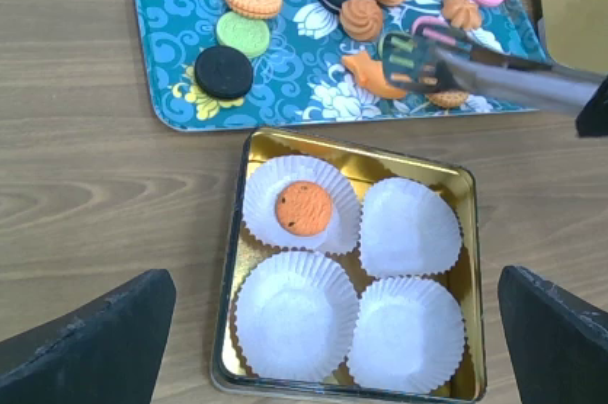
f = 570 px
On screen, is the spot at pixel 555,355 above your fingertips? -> No
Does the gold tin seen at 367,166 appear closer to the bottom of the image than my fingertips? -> No
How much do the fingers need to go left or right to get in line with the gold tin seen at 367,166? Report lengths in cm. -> Right 2.2 centimeters
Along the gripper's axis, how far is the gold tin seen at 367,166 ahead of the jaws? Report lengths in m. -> Approximately 0.220 meters
